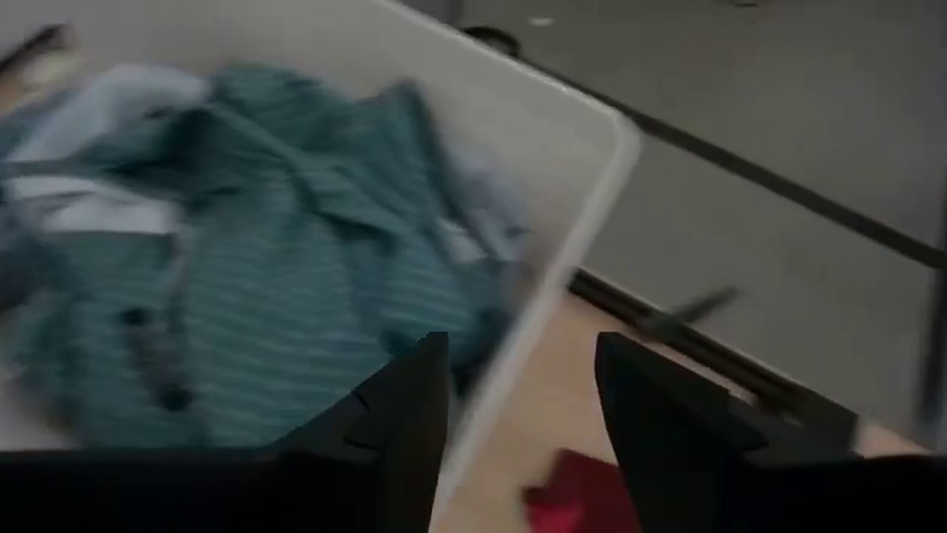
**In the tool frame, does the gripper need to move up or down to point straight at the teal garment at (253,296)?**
down

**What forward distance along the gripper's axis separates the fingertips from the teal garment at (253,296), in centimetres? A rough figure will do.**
13 centimetres

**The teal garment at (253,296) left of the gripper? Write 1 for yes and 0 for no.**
1

